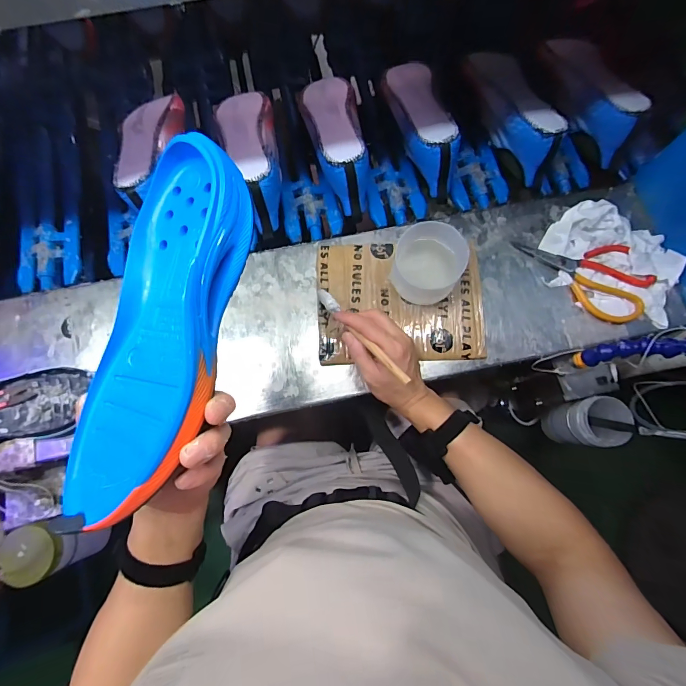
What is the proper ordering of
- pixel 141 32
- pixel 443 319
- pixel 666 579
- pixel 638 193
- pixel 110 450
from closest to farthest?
pixel 110 450, pixel 443 319, pixel 638 193, pixel 141 32, pixel 666 579

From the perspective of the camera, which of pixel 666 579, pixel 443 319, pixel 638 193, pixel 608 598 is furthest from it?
pixel 666 579

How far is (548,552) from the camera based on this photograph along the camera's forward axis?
1.214 feet

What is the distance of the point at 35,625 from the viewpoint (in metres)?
0.776

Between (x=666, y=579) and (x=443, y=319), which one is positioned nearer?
(x=443, y=319)

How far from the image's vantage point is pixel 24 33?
2.387 ft

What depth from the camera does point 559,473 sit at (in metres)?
1.451

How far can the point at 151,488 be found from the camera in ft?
0.795

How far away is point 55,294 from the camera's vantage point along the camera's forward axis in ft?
1.824

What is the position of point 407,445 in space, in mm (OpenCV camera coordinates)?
(87, 138, 512)

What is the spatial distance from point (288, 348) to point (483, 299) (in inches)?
11.35

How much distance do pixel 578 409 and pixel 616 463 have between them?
0.946m

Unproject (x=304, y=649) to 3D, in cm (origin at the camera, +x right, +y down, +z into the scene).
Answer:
(-2.4, 19.3, 24.2)

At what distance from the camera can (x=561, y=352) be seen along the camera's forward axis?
0.547 meters

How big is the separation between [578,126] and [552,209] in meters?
0.169

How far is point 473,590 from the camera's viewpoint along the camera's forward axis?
0.797 feet

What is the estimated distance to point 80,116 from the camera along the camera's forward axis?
0.681 meters

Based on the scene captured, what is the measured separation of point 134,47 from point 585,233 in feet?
2.787

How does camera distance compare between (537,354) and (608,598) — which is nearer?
(608,598)

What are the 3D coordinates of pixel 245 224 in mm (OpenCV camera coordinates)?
(-72, -87, 281)

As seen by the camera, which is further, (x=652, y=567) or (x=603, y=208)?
(x=652, y=567)

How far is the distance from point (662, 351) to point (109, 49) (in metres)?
0.997

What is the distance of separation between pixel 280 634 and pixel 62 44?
0.990 meters
